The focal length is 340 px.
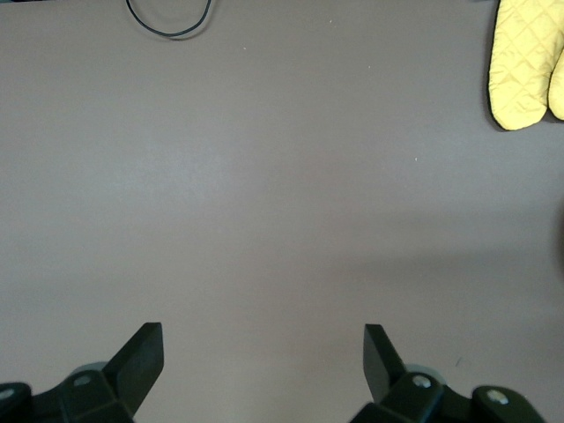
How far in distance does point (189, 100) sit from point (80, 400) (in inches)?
22.69

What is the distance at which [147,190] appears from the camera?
24.17 inches

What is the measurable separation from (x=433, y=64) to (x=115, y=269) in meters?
0.675

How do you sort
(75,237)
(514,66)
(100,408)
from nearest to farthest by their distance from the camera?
(100,408)
(514,66)
(75,237)

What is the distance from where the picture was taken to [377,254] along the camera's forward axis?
2.006 feet

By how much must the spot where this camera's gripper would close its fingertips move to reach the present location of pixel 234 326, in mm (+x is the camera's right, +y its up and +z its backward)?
(-81, -142, -462)

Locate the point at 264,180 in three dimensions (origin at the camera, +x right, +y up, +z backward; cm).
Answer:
(-3.5, 6.2, -60.7)

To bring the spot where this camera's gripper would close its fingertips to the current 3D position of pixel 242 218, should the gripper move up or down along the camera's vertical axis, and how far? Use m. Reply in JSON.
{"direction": "up", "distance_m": 0.056}

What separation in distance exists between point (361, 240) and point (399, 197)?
0.329ft

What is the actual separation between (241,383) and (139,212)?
1.205 feet

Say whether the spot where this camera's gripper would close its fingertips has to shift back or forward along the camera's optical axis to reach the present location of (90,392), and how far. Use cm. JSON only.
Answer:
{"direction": "back", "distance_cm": 6.3}

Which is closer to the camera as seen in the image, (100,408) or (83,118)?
(100,408)

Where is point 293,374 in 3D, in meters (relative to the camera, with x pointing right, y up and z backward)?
(0.015, -0.294, -0.631)

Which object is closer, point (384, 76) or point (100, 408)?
point (100, 408)

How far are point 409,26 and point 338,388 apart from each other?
65.8 cm

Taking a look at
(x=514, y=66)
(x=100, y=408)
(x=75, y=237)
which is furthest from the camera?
(x=75, y=237)

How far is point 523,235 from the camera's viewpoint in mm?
603

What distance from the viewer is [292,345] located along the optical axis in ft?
2.056

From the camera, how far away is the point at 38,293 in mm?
632

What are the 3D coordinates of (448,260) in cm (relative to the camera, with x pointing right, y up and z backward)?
(29.3, -8.1, -61.0)

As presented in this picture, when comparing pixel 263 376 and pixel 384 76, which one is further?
pixel 263 376

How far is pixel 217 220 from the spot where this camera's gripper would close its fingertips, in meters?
0.466

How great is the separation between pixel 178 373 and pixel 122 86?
1.749ft

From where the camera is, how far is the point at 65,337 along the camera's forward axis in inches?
25.07

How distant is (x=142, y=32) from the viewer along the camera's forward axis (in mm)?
596

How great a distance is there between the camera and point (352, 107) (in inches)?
23.45

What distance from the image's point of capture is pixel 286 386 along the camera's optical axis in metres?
0.632
